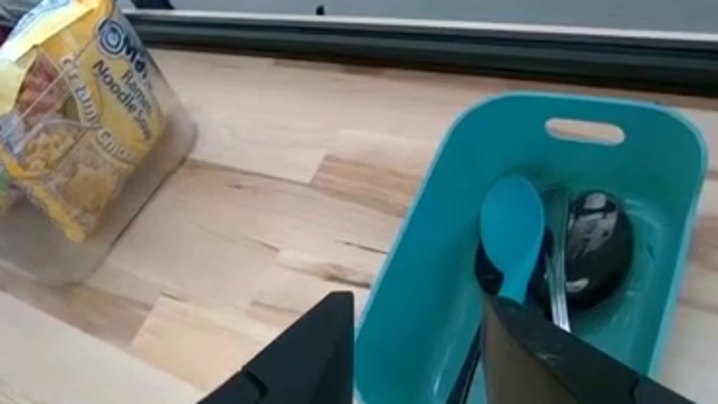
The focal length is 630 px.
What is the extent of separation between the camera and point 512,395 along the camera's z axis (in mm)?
86

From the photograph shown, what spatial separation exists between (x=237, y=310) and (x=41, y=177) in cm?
13.3

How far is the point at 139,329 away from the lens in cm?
36.0

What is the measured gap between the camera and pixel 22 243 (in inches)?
15.09

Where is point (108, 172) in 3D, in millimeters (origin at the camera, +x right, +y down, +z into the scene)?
(-153, -18, 382)

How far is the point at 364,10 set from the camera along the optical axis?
6.140 feet

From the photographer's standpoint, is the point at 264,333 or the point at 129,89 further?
the point at 129,89

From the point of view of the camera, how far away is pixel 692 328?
254 mm

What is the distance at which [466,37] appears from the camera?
0.380 metres

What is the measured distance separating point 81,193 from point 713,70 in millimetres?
353

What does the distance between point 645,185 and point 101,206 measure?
311mm

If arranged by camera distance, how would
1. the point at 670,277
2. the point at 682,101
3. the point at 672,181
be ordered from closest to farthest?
the point at 670,277
the point at 672,181
the point at 682,101

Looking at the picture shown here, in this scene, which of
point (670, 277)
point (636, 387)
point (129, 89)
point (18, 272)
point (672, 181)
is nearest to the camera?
point (636, 387)

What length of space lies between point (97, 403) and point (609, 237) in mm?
280

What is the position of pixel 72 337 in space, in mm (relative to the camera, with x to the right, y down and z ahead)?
(-173, 82, 376)

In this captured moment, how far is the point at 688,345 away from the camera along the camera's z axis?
0.251m

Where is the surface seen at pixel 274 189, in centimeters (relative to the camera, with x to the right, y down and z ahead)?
(-5.2, -0.7, 38.5)

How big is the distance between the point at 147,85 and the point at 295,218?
0.121 m

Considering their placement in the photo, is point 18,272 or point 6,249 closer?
point 6,249

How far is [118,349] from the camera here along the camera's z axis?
358 millimetres

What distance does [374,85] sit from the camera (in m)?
0.405

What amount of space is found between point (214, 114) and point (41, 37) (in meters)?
0.136
